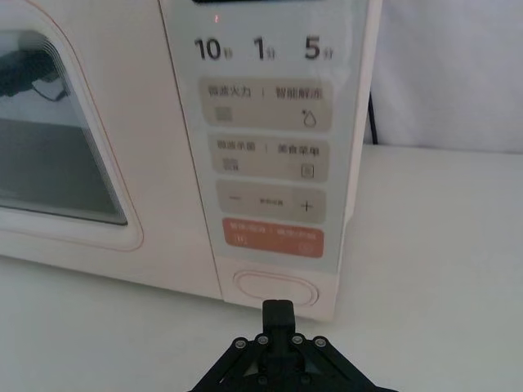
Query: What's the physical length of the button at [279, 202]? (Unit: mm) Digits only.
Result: 57
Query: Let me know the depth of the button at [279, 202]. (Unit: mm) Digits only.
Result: 167
